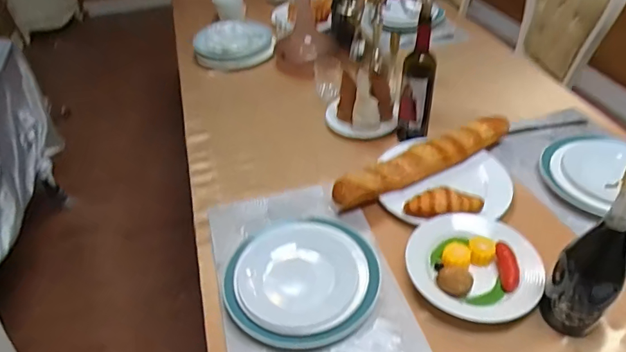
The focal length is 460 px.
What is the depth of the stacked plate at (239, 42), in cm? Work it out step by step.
Edge pixels: (192, 44), (275, 44)
Physical span ≈ 26.9 cm
Apparent span = 275 − 192 = 83 px
Depth = focal length × physical span ÷ apparent span = 460 × 26.9 ÷ 83 = 149.1 cm
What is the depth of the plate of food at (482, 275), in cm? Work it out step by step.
Edge pixels: (406, 268), (544, 268)
Physical span ≈ 23.9 cm
Apparent span = 544 − 406 = 138 px
Depth = focal length × physical span ÷ apparent span = 460 × 23.9 ÷ 138 = 79.7 cm
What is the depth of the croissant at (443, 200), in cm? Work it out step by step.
Edge pixels: (403, 207), (483, 199)
Physical span ≈ 15.7 cm
Apparent span = √((483 − 403)² + (207 − 199)²) = 80 px
Depth = focal length × physical span ÷ apparent span = 460 × 15.7 ÷ 80 = 90.3 cm
